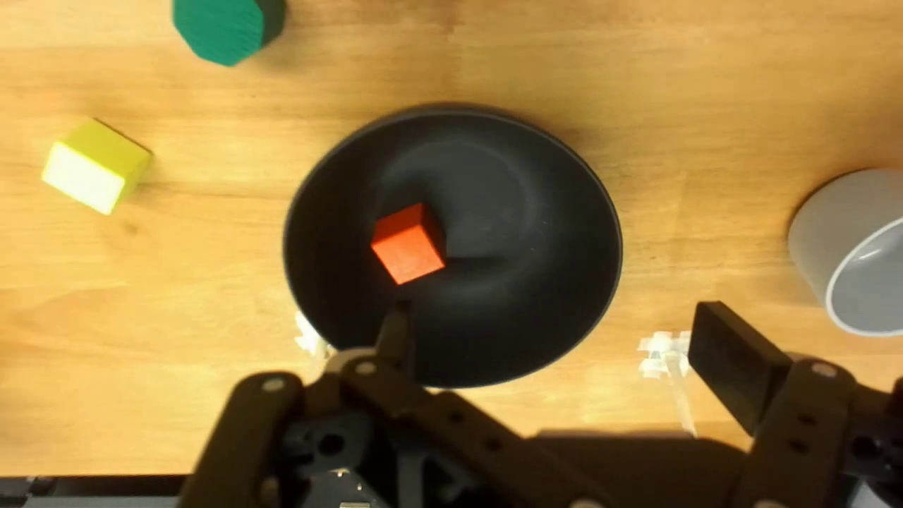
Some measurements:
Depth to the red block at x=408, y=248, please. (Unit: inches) I'd say 11.1 inches.
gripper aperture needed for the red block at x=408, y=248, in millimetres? 31 millimetres or so.
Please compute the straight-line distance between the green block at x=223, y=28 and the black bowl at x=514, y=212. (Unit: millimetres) Around 177 millimetres.
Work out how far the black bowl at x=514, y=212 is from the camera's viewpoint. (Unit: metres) Estimated at 0.311 metres.
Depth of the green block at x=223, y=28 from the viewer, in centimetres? 22.1 centimetres, roughly.
